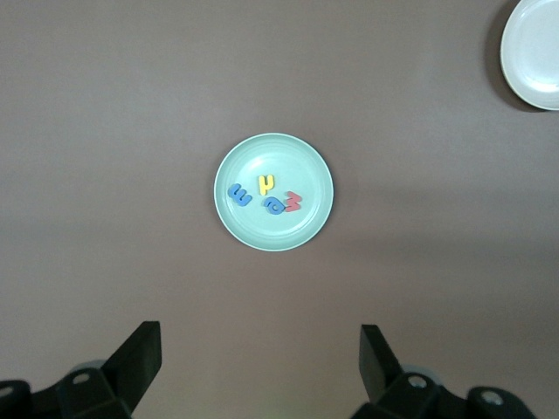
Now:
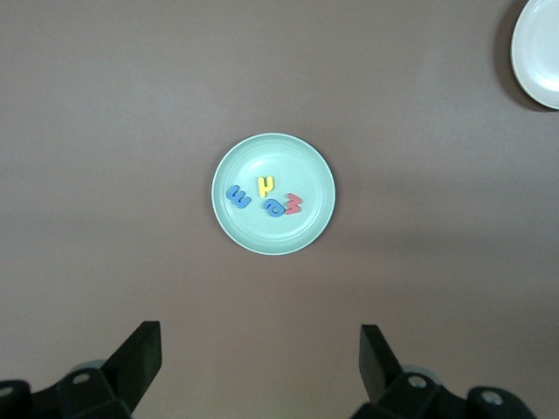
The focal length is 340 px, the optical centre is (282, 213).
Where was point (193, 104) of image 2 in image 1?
[196, 106]
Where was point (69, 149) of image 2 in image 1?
[76, 150]
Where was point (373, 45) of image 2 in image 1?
[369, 49]
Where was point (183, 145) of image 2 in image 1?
[187, 145]
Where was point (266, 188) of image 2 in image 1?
[267, 186]
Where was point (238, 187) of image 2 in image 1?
[239, 185]
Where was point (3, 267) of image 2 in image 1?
[11, 265]
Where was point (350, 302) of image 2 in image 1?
[349, 298]
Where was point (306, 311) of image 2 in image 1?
[305, 306]
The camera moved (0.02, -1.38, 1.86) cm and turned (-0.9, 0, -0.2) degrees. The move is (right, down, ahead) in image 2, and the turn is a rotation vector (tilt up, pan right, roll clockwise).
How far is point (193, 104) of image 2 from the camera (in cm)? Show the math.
Match in image 1: (196, 106)
Lens distortion: small
Without the rotation = (196, 106) rotated by (0.9, 0, 0.2) degrees = (196, 100)
Parallax in y = 100 - 104 = -4 px, too small to triangulate
Depth: about 54.9 cm
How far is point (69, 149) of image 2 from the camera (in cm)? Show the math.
Match in image 1: (76, 150)
Lens distortion: small
Without the rotation = (76, 150) rotated by (0.9, 0, 0.2) degrees = (76, 144)
Parallax in x = 76 - 69 = 7 px, too small to triangulate
Depth: about 56.7 cm
